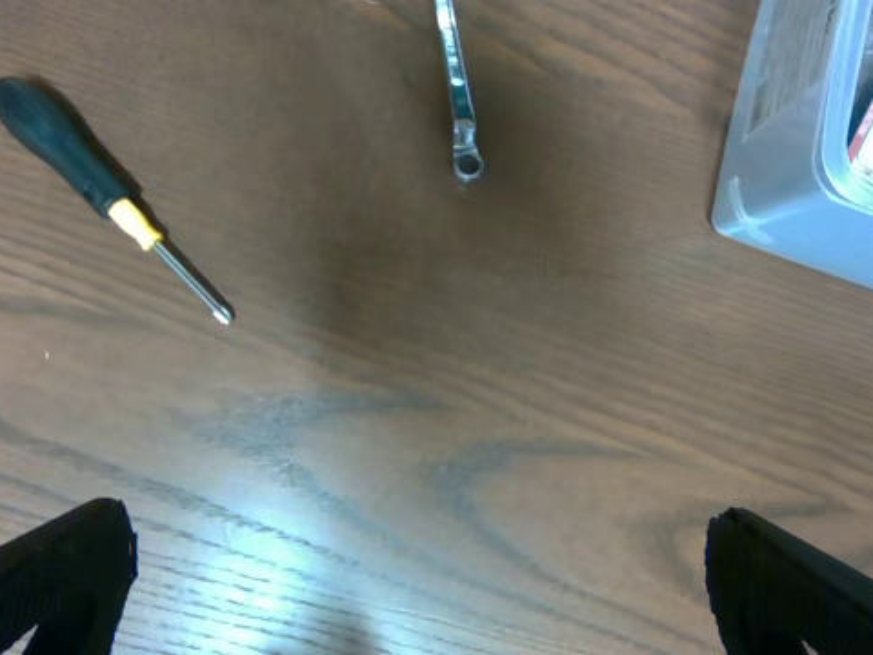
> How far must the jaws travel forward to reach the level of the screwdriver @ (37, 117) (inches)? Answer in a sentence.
The remaining forward travel before the fingers are even with the screwdriver @ (37, 117) is 8.1 in.
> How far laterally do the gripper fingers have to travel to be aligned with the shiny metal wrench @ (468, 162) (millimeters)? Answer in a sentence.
I need to move sideways to line up with the shiny metal wrench @ (468, 162), and the move is 24 mm to the right.
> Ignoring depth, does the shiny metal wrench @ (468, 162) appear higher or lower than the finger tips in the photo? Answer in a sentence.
In the photo, the shiny metal wrench @ (468, 162) appears higher than the finger tips.
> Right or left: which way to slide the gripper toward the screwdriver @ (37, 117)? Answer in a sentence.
To bring the tool in line with the screwdriver @ (37, 117), nudge it left.
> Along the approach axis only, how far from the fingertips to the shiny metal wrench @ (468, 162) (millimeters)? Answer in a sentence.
In the gripper's forward direction, the gap from the tips to the shiny metal wrench @ (468, 162) measures 233 mm.
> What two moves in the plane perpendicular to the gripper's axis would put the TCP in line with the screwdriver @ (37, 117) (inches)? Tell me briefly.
It's 6.8 in to the left and 1.6 in up.
